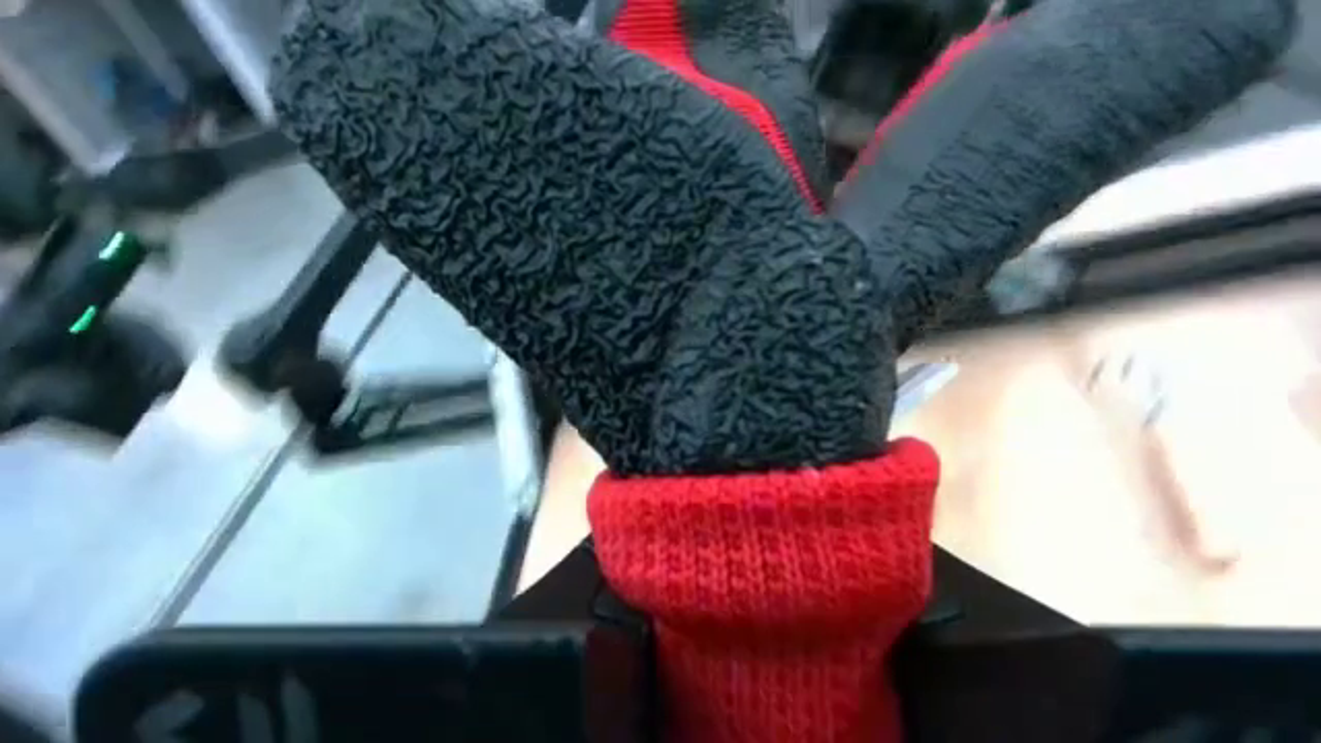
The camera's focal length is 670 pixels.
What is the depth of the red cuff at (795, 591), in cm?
6.2
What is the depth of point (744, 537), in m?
0.059
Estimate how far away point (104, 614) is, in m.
1.990
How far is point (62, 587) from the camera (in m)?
2.143
